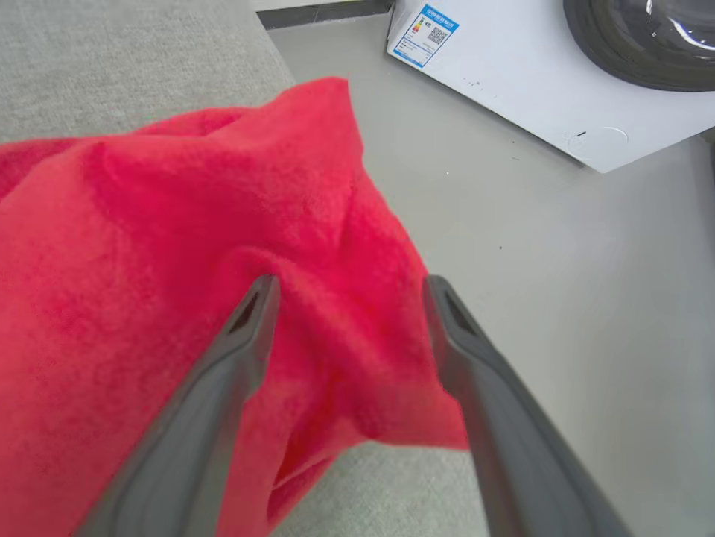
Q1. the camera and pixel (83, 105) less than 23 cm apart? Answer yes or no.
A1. yes

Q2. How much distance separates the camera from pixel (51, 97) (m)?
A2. 0.132 m

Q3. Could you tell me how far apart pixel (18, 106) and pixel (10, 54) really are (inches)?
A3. 0.9 in

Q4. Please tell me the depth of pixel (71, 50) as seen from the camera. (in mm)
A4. 140 mm

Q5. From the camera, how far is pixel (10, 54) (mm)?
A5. 129 mm

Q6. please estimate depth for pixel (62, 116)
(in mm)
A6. 132 mm

